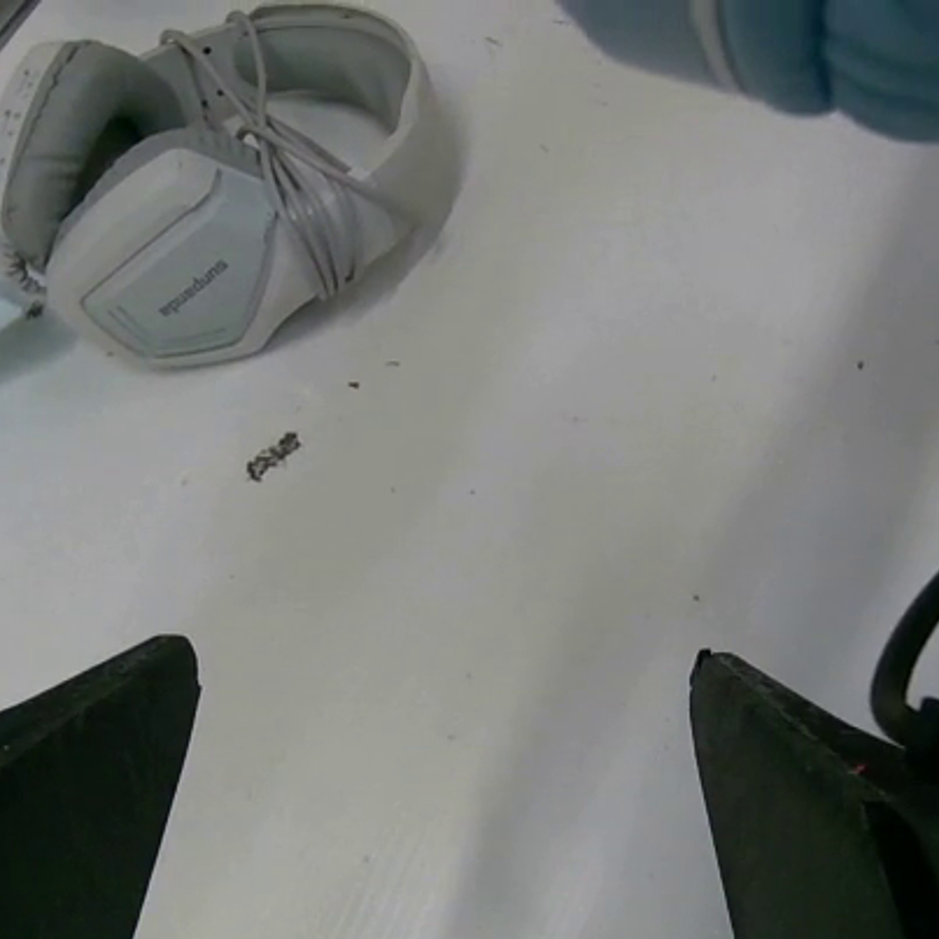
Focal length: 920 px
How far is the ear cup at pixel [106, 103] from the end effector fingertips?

approx. 36.7 centimetres

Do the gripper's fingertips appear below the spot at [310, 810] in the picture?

no

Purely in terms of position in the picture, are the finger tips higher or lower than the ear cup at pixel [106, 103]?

lower

